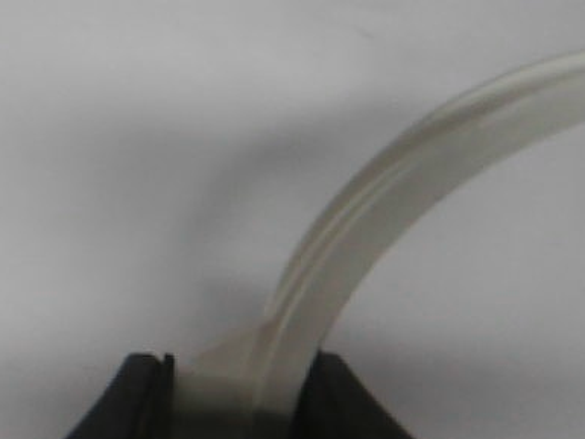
depth reading for the spot at (371, 252) = 11.1 centimetres.
lens-to-spot at (128, 319) distance = 20.6 centimetres.
camera depth of the spot at (353, 204) = 12.8 centimetres.
nearer the camera, the spot at (543, 63) or the spot at (88, 29) = The spot at (543, 63).
the spot at (418, 347) distance from lens = 22.1 centimetres.
the spot at (515, 53) distance from lens = 22.4 centimetres.
